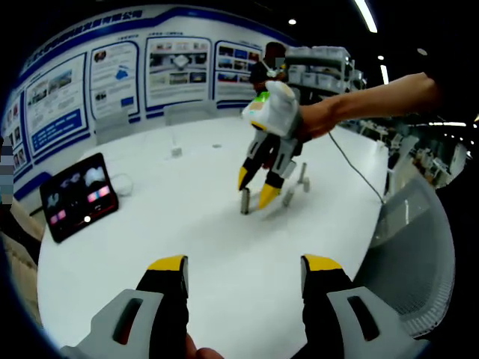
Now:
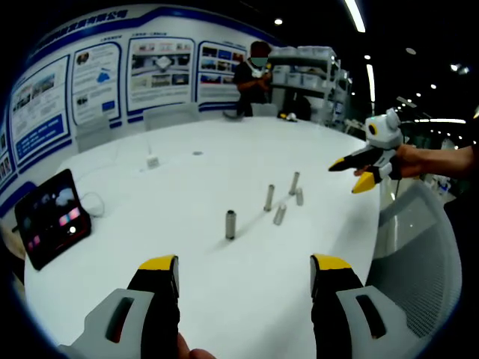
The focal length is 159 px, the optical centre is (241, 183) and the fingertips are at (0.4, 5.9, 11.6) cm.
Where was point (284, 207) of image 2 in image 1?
[292, 192]
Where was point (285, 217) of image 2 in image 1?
[293, 200]
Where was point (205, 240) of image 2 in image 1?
[222, 221]
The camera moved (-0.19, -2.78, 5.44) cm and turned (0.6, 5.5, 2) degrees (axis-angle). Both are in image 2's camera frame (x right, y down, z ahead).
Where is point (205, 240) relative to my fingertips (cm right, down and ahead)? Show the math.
Same point in image 1: (222, 221)
Lens distortion: too large to triangulate
Depth by eye ≈ 24.2 cm
Right of the camera ≈ -5.9 cm
Down from the camera ≈ 9.3 cm
From the fingertips = (right, down, depth) - fingertips = (-5.9, 9.3, 24.2) - (0.4, 5.9, 11.6) = (-6.3, 3.4, 12.6) cm
If I closed now, would that point be between the fingertips? no
